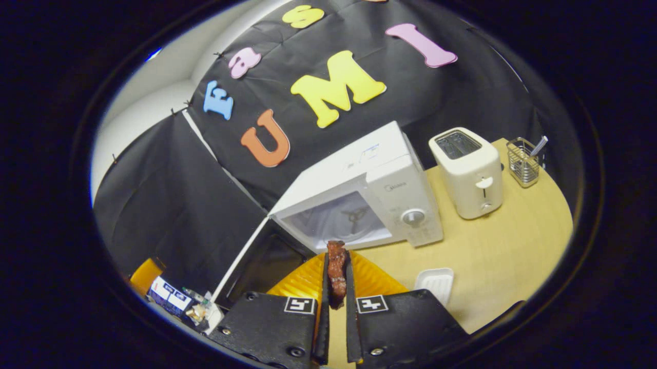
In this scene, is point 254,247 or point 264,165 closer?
point 254,247

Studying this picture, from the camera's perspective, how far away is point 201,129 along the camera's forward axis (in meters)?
0.887

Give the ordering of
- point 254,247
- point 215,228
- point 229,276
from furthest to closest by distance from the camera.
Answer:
point 215,228 > point 254,247 > point 229,276

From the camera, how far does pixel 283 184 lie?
954 millimetres

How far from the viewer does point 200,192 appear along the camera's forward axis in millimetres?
764

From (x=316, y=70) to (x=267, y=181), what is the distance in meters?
0.774

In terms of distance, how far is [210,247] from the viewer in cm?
83.6

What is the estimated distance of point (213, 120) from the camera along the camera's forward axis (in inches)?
32.34

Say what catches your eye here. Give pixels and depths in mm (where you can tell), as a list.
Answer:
- microwave (359,200)
- counter (513,246)
- white tray (434,283): 221 mm

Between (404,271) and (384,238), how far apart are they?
0.362ft

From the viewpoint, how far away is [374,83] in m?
0.521

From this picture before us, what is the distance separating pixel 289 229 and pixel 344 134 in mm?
512

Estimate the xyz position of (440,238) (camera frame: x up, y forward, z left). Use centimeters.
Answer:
(-12.6, 29.2, -24.4)

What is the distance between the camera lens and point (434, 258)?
0.284 meters

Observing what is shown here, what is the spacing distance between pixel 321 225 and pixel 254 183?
2.277 ft

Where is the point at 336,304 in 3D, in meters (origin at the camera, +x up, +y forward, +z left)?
(-0.081, 0.078, -0.003)

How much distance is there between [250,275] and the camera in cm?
30.6

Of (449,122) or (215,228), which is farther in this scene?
(215,228)
